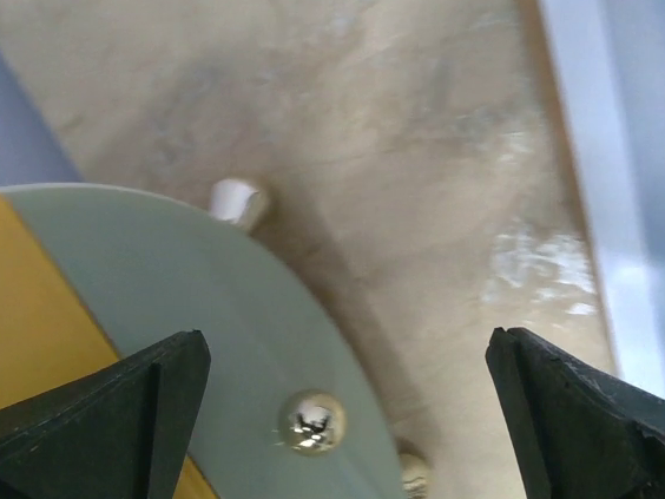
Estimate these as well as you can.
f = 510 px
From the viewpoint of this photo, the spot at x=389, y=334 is 22.3 centimetres away.
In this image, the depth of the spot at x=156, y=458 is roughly 11.7 centimetres.
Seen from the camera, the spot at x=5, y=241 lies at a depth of 13.9 centimetres.
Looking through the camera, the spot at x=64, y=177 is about 29.4 centimetres away.
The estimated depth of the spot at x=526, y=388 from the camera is 12.4 centimetres.
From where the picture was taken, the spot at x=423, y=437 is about 24.1 centimetres away.
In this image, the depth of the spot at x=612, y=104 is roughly 13.9 centimetres.
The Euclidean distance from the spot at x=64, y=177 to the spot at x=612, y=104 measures 27.6 centimetres.
